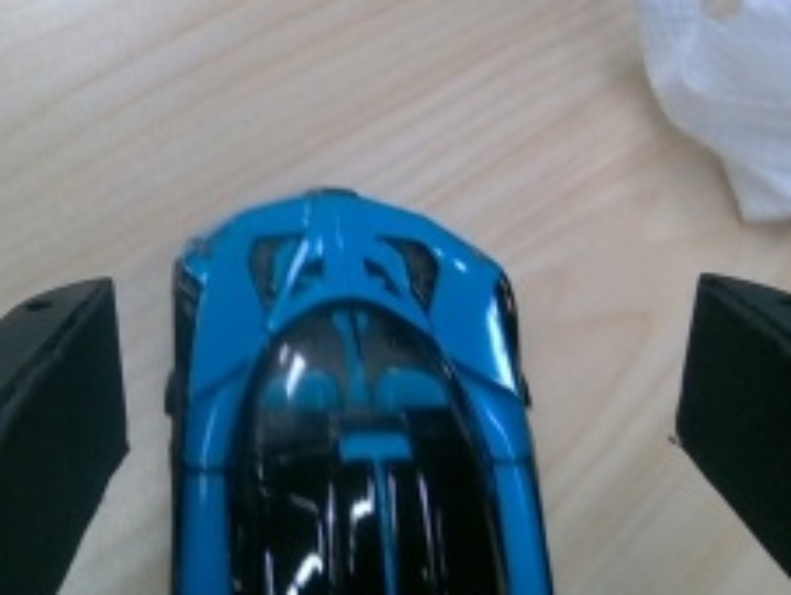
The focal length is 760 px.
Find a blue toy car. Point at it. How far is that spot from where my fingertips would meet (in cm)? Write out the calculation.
Where the fingertips would meet: at (394, 324), depth ≈ 11.4 cm
Blue toy car: at (362, 568), depth ≈ 11.6 cm
Ahead = object depth - fingertip depth = 11.6 - 11.4 = 0.2 cm
Right of the fingertips ≈ -0.5 cm
Down from the fingertips ≈ 3.8 cm
Total distance = √(ahead² + right² + down²) = √(0.2² + (-0.5)² + 3.8²) = 3.8 cm
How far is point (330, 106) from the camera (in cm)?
19.8
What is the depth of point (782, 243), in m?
0.199
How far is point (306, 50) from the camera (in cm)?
20.6
